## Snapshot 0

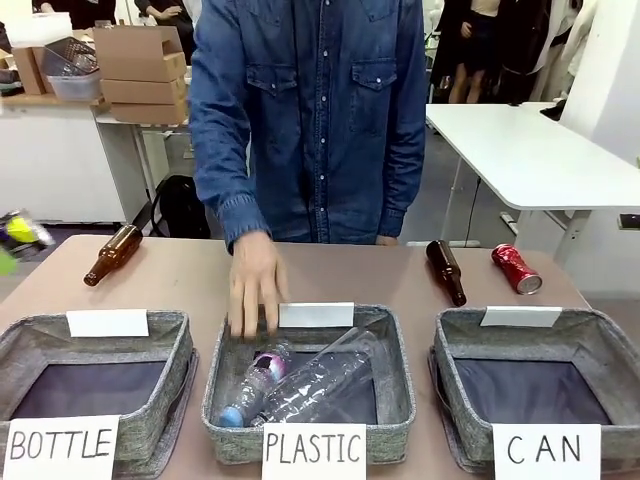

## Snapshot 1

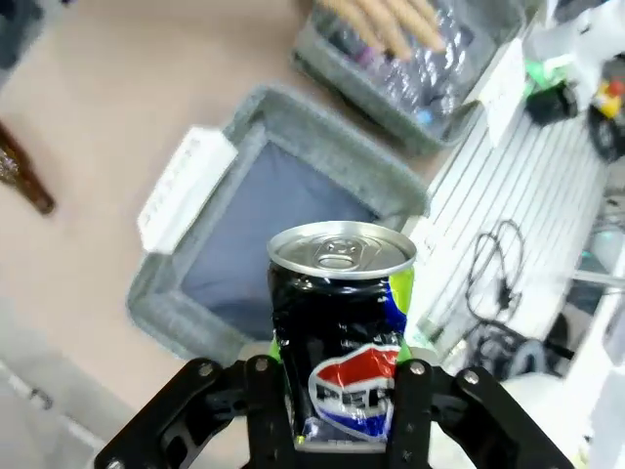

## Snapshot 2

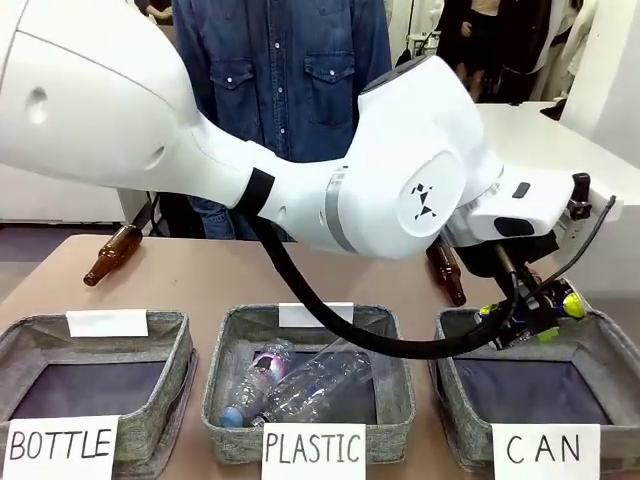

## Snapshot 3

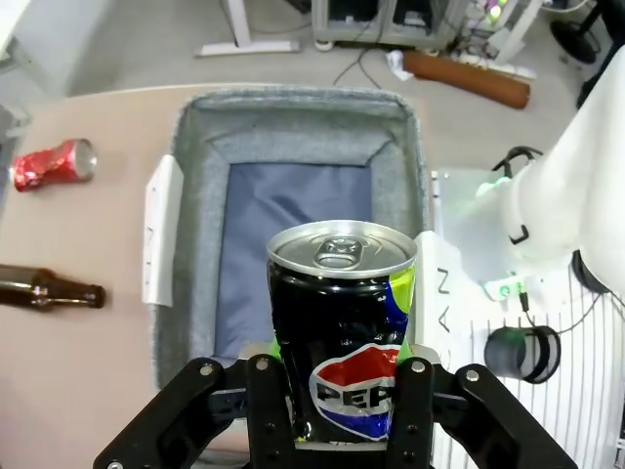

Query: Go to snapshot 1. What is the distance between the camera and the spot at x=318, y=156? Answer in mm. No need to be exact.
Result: 418 mm
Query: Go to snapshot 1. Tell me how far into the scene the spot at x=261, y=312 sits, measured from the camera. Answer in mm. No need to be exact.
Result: 436 mm
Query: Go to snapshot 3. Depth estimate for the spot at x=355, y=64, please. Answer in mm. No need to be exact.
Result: 1301 mm
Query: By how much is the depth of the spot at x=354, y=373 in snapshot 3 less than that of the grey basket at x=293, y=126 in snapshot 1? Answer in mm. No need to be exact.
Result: 276 mm
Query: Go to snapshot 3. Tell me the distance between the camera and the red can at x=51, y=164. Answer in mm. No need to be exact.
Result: 363 mm
